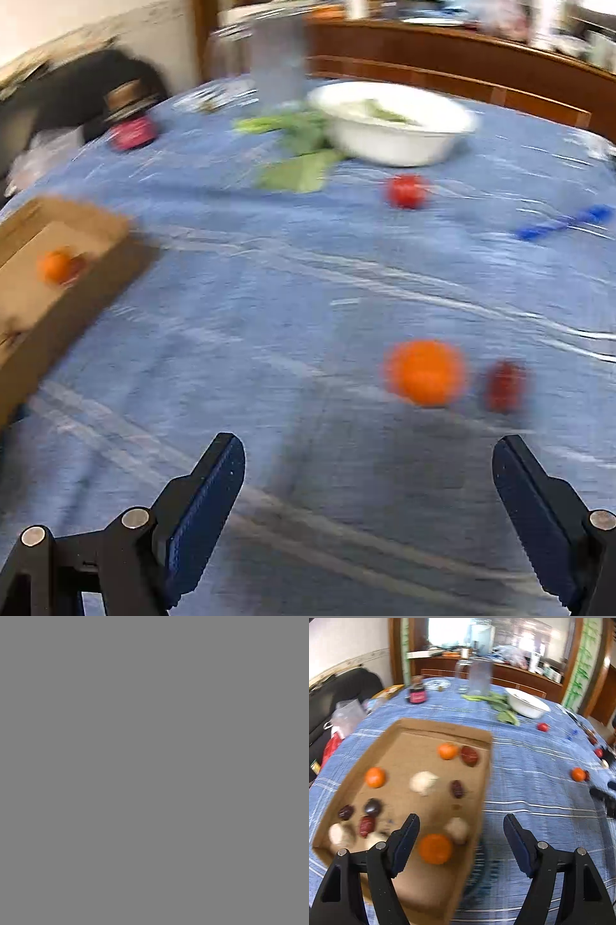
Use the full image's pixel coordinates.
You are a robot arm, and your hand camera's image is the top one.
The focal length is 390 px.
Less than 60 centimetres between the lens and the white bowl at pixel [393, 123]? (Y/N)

Y

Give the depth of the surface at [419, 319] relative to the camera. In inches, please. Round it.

Roughly 8 inches.

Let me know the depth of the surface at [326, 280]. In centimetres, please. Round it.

Depth: 24 centimetres.

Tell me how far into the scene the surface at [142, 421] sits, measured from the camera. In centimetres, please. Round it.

Maybe 19 centimetres.

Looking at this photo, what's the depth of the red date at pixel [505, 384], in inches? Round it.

Close to 7 inches.

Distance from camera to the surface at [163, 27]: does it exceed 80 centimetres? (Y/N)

Y

